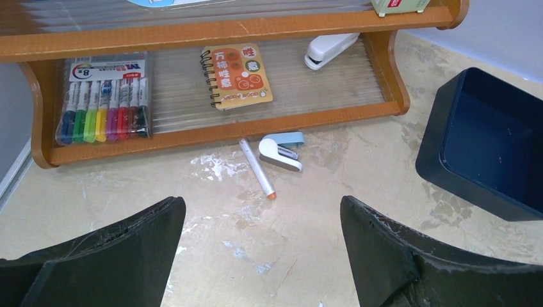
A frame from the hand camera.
Q: Is the pen located at <244, 143> less than 48cm from the gripper's fingertips?
1. Yes
2. No
A: 1
Q: Which way must you shift to be aligned with the wooden rack located at <40, 50>: left or right?
1. right
2. left
A: 2
Q: How far forward of the tool tip is the wooden rack located at <40, 50>, along the tool axis?
1. 7.4cm
2. 13.4cm
A: 2
